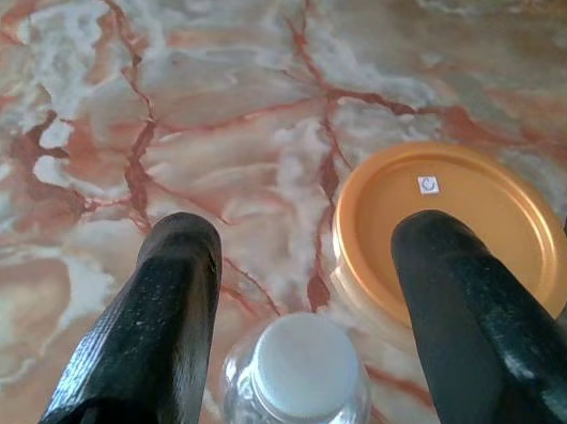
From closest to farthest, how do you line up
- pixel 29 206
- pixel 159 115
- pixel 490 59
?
pixel 29 206
pixel 159 115
pixel 490 59

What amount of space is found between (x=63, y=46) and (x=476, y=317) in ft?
1.440

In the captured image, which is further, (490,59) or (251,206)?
(490,59)

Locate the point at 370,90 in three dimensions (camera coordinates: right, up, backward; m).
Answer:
(0.078, 0.109, -0.388)

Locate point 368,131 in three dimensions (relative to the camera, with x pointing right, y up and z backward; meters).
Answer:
(0.071, 0.066, -0.359)

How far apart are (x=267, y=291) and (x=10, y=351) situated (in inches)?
6.12

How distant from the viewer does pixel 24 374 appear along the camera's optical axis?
24.1cm

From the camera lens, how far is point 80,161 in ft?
1.066

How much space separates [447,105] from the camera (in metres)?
0.383

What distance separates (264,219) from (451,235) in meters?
0.219

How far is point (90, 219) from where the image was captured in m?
0.298

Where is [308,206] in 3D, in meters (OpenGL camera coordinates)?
(0.019, 0.004, -0.315)

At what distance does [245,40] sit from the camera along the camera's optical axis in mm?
416

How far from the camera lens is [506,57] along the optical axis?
42.8 cm

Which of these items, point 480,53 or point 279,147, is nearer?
point 279,147

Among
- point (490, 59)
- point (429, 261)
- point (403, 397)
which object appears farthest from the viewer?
point (490, 59)

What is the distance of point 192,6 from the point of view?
442mm

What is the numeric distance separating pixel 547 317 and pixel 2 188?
1.133 feet

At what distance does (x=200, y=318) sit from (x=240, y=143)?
0.274 meters

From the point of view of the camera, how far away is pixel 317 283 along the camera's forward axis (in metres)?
0.283

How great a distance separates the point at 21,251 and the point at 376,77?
32.0 centimetres

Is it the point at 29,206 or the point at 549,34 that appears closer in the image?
the point at 29,206

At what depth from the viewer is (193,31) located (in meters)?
0.419
